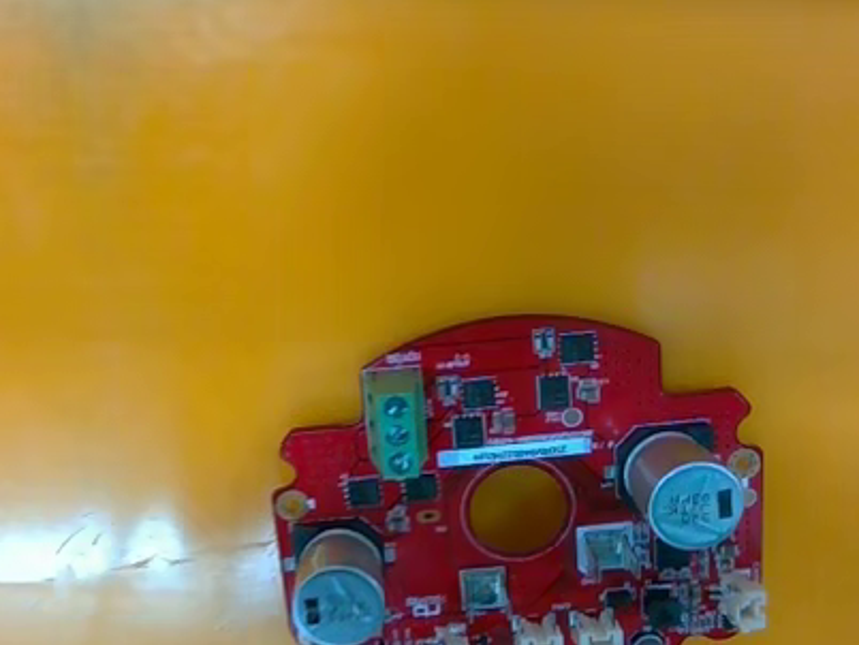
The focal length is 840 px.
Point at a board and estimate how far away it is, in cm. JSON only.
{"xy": [524, 524], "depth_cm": 16.4}
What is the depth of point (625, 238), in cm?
14.6
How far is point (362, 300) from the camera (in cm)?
15.1
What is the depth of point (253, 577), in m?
0.174
